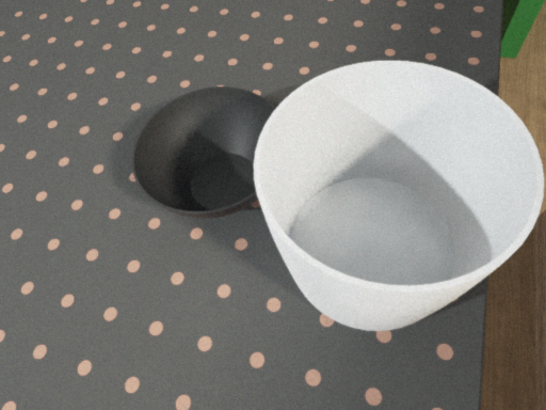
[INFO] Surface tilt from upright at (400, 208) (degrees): 90
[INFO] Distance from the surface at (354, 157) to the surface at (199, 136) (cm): 12.2
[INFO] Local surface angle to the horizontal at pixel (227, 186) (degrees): 0
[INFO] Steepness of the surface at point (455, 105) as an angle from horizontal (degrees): 88
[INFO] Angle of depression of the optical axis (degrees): 60
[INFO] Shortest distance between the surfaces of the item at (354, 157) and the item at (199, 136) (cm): 0.7
